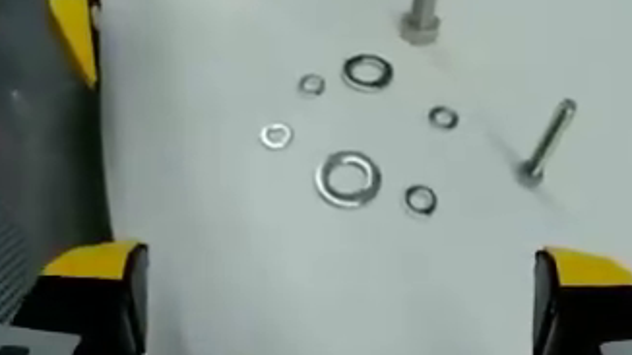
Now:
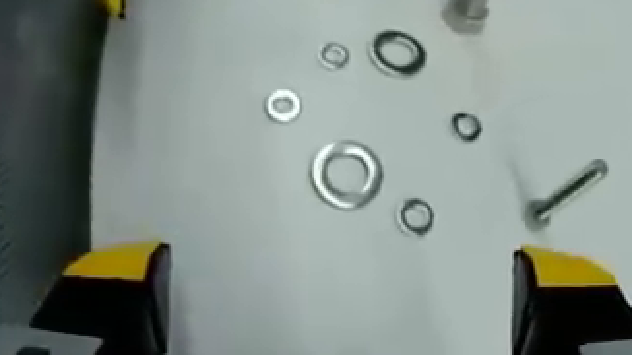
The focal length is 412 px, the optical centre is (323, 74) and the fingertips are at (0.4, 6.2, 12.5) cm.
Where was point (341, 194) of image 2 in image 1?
[346, 196]
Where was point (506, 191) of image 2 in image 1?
[495, 161]
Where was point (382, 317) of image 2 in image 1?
[411, 293]
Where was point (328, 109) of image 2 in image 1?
[316, 130]
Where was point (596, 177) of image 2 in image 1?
[567, 115]
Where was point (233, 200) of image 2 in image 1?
[249, 221]
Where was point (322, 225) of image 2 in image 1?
[334, 224]
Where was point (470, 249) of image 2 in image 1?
[476, 219]
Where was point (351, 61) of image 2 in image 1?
[328, 86]
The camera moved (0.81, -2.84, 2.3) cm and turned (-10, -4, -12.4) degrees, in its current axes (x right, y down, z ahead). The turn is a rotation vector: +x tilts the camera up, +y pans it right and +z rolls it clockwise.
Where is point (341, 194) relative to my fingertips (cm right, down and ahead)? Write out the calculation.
Same point in image 1: (346, 196)
Lens distortion: small
With the camera's turn undone = (346, 196) rotated by (10, 4, 12.4) degrees = (355, 127)
Shift in y = 127 - 194 = -67 px
Pixels from centre = 127 - 74 = 53 px
Depth = (focal length * move down - pixels from centre * move ahead) / shift = (412 * (-2.84) - 53 * 2.3) / (-67) = (-1170.08 - 121.9) / (-67) = -1291.98 / (-67) = 19.3 cm
Right of the camera: about 0.9 cm
Down from the camera: about 5.8 cm
From the fingertips = (right, down, depth) - fingertips = (0.9, 5.8, 19.3) - (0.4, 6.2, 12.5) = (0.5, -0.4, 6.8) cm
Would the fingertips close on that exact spot? no
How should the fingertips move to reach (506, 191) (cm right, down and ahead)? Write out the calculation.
Same point in image 1: (495, 161)
Lens distortion: large, but it mostly cancels out here
With the camera's turn undone = (495, 161) rotated by (10, 4, 12.4) degrees = (509, 128)
Shift in y = 128 - 191 = -63 px
Pixels from centre = 128 - 74 = 54 px
Depth = (focal length * move down - pixels from centre * move ahead) / shift = (412 * (-2.84) - 54 * 2.3) / (-63) = (-1170.08 - 124.2) / (-63) = -1294.28 / (-63) = 20.5 cm
Right of the camera: about 10.1 cm
Down from the camera: about 6.4 cm
From the fingertips = (right, down, depth) - fingertips = (10.1, 6.4, 20.5) - (0.4, 6.2, 12.5) = (9.7, 0.2, 8.0) cm
Would the fingertips close on that exact spot? no
